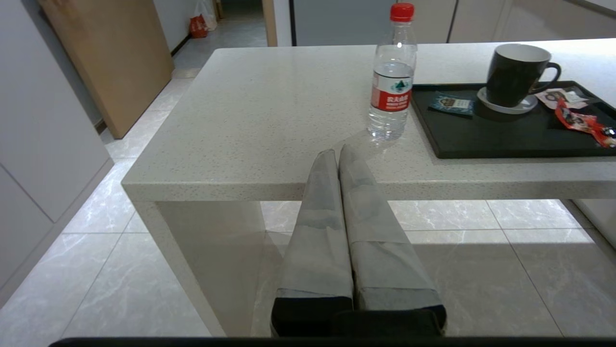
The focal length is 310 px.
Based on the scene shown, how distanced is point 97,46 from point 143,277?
148.9 centimetres

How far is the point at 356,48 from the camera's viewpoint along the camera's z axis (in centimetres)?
90.9

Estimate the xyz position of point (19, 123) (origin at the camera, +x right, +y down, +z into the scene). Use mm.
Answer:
(-1225, -234, 1310)

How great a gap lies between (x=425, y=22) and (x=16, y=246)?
8.021 ft

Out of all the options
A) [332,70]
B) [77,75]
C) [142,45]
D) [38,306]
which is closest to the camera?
[332,70]

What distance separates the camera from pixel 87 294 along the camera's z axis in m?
1.30

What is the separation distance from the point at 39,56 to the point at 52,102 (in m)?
0.20

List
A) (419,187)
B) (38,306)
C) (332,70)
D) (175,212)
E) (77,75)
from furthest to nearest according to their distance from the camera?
1. (77,75)
2. (38,306)
3. (332,70)
4. (175,212)
5. (419,187)

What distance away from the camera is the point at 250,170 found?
49.3 centimetres

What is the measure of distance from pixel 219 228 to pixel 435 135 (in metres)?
0.56

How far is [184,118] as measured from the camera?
61.9 centimetres

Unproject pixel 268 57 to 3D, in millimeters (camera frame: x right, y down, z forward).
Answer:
(-117, -341, 878)

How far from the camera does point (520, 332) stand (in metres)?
1.12

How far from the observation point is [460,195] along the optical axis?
0.48 m

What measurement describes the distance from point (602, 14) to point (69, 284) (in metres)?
2.57

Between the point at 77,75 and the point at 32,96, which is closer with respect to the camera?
the point at 32,96

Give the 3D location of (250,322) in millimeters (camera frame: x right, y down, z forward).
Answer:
(-221, 531, 1161)

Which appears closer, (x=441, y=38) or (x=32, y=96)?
(x=32, y=96)

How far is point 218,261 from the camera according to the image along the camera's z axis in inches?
31.84

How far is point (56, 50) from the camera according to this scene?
5.732ft

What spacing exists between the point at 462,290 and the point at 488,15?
1.75m

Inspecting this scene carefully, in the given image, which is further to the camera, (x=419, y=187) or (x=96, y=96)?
(x=96, y=96)

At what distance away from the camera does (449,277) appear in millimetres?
1296
